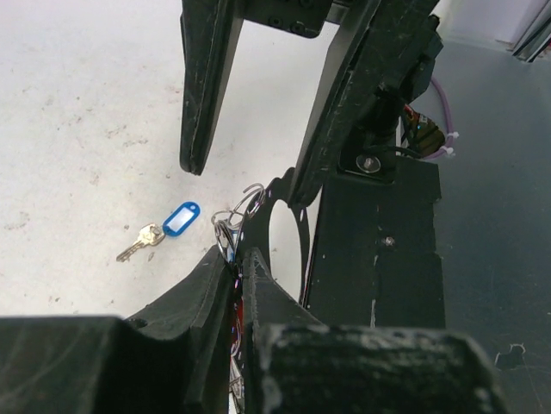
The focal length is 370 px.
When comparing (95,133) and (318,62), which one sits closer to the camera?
(95,133)

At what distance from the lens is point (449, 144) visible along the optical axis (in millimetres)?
508

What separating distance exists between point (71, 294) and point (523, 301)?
0.444 m

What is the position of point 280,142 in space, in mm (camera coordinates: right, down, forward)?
(5, -81, 474)

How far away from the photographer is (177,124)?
0.472m

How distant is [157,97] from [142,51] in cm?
10.9

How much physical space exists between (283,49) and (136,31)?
0.236 meters

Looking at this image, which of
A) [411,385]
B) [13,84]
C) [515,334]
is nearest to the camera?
[411,385]

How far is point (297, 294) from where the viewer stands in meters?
0.364

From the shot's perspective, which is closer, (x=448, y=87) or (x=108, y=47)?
(x=108, y=47)

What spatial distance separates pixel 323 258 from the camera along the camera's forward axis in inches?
15.24

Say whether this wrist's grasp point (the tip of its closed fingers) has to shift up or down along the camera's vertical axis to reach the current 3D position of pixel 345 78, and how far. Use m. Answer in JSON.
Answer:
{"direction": "up", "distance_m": 0.060}

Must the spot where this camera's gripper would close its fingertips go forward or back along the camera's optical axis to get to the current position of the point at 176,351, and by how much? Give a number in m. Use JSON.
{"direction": "back", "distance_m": 0.104}

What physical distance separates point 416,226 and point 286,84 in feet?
0.881

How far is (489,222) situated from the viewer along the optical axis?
443 millimetres

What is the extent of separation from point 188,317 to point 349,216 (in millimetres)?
358

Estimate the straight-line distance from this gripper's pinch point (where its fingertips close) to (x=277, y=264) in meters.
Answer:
0.234

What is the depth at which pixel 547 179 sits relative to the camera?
1.627 feet

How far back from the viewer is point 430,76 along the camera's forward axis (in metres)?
0.421

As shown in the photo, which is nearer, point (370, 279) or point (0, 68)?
point (370, 279)

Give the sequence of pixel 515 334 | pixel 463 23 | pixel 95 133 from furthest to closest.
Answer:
pixel 463 23 > pixel 95 133 > pixel 515 334

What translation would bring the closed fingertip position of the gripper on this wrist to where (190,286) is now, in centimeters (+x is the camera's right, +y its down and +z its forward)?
(-0.7, 0.2, -5.2)

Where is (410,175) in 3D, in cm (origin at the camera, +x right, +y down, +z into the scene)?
(16.4, -3.8, 46.8)

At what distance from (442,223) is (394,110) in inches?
5.73

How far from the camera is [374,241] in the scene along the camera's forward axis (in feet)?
1.332

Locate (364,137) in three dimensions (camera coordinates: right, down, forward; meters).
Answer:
(0.112, -0.088, 0.481)

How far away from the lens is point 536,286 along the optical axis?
402 mm
